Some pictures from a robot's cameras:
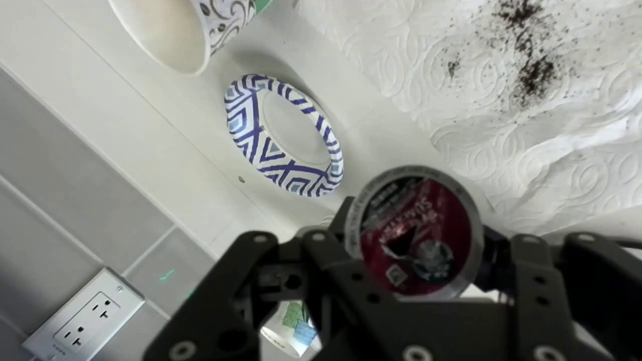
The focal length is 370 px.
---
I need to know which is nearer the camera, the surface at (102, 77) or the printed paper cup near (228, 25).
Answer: the printed paper cup near (228, 25)
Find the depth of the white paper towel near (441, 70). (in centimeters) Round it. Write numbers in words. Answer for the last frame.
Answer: twenty-seven centimetres
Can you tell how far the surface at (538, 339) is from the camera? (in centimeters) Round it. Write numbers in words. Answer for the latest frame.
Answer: seven centimetres
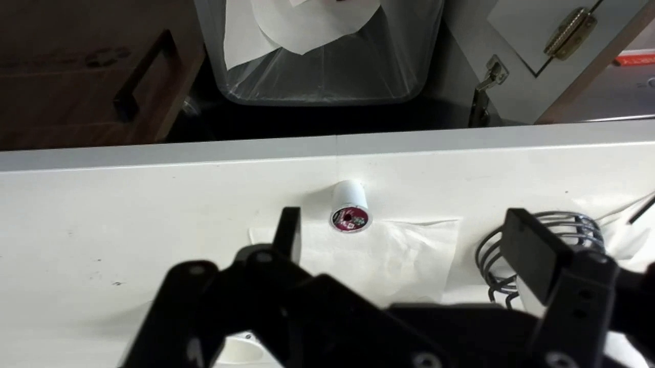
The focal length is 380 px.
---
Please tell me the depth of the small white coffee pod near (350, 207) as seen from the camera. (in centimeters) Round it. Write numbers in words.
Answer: forty centimetres
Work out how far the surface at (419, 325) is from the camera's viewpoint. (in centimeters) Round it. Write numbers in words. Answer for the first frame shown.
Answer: eight centimetres
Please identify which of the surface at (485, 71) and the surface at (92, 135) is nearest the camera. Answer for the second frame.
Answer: the surface at (92, 135)
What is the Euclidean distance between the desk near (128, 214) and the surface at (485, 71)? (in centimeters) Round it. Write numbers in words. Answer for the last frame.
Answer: fifty-two centimetres
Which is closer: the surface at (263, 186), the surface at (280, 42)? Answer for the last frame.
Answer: the surface at (263, 186)
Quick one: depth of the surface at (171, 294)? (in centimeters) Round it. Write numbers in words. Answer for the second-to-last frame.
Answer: fifty-two centimetres
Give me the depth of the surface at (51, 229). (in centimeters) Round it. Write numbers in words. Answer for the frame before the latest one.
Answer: forty-seven centimetres
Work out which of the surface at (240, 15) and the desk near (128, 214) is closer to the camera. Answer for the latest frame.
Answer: the desk near (128, 214)
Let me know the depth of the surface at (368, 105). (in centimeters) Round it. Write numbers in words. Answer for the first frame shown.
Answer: thirty-three centimetres
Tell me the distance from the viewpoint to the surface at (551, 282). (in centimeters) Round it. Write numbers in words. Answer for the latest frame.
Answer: thirteen centimetres
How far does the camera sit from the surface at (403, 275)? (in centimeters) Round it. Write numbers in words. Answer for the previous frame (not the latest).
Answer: thirteen centimetres
